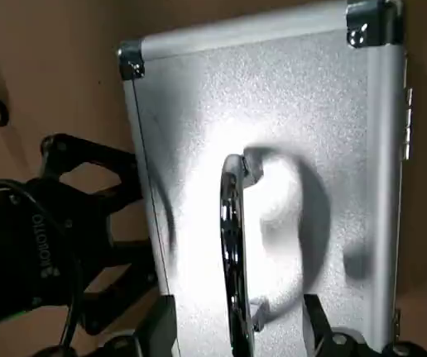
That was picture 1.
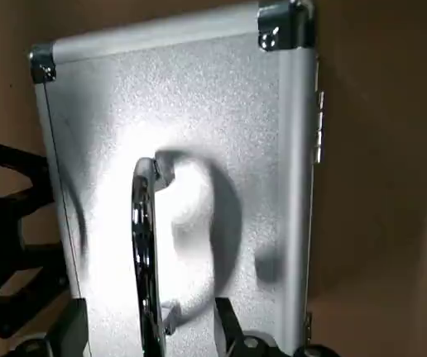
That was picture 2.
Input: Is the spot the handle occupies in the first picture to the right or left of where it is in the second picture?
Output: right
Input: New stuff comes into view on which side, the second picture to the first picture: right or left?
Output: left
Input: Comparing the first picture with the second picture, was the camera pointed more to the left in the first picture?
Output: yes
